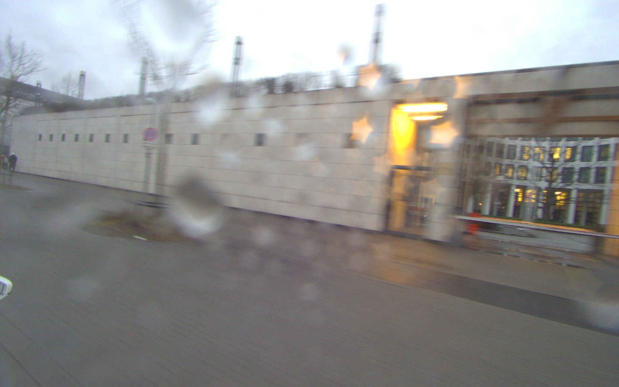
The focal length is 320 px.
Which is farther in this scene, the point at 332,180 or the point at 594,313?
the point at 332,180

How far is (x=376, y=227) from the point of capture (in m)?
12.1

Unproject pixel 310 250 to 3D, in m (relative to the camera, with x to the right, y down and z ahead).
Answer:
(-0.01, 1.11, 7.59)

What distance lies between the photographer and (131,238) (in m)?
6.91

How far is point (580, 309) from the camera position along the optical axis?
502 cm

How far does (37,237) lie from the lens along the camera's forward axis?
6.14 m

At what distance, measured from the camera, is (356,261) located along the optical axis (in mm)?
6952

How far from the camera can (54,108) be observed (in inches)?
1128

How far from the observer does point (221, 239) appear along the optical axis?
770 centimetres

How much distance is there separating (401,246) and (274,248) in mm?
4136

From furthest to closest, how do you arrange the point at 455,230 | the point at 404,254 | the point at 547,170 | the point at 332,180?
the point at 547,170 > the point at 332,180 > the point at 455,230 > the point at 404,254

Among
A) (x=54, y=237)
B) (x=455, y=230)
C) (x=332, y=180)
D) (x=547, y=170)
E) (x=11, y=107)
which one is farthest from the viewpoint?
(x=547, y=170)

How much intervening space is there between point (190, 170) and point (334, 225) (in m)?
9.55

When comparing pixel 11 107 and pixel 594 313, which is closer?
pixel 594 313

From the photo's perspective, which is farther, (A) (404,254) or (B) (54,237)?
(A) (404,254)

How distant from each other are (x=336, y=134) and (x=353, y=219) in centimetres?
345

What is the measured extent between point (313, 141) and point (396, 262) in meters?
7.79

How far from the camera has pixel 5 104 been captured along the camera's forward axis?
15198 millimetres

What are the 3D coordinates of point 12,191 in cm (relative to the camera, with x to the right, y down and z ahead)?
(-1270, -43, 1352)

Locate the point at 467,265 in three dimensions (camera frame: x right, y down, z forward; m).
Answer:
(3.75, 1.46, 7.62)

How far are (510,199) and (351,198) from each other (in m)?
68.0

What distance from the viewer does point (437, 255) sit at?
8677mm

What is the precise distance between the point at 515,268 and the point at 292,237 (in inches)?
227
